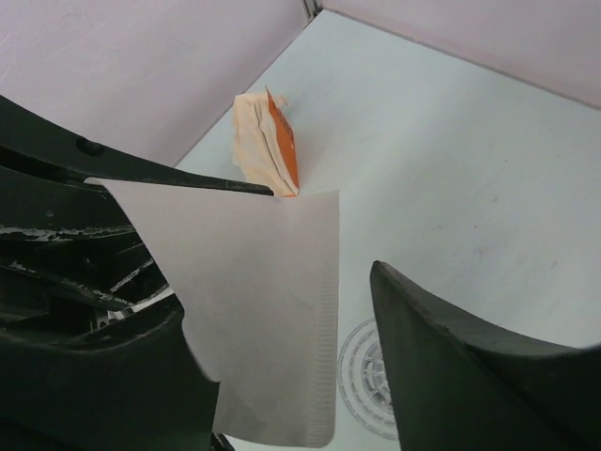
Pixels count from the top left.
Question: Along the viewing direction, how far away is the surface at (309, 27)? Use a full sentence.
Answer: In this image, the depth of the surface at (309, 27) is roughly 31 inches.

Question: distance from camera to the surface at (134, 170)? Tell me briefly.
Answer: The surface at (134, 170) is at a depth of 5 inches.

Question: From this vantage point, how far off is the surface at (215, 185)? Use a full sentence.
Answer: As far as I can tell, the surface at (215, 185) is 6 inches from the camera.

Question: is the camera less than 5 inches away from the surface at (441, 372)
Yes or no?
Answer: yes

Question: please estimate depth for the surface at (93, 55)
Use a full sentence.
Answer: The camera sees the surface at (93, 55) at a depth of 23 inches.

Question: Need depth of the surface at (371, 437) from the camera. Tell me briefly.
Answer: The camera depth at the surface at (371, 437) is 18 inches.

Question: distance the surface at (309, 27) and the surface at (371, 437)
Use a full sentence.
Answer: Measured point to point, the surface at (309, 27) and the surface at (371, 437) are 30 inches apart.

